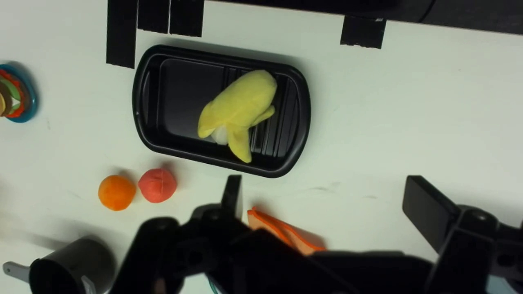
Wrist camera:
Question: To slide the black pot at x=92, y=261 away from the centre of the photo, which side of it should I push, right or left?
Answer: Right.

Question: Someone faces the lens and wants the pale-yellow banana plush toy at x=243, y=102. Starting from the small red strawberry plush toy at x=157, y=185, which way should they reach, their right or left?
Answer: Left.

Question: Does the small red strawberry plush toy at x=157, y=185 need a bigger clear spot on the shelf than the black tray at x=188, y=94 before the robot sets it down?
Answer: No.

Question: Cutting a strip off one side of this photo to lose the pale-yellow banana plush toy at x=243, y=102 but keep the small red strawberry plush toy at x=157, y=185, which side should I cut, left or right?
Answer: Right.

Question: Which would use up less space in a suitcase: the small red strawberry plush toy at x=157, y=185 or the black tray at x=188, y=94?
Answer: The small red strawberry plush toy.

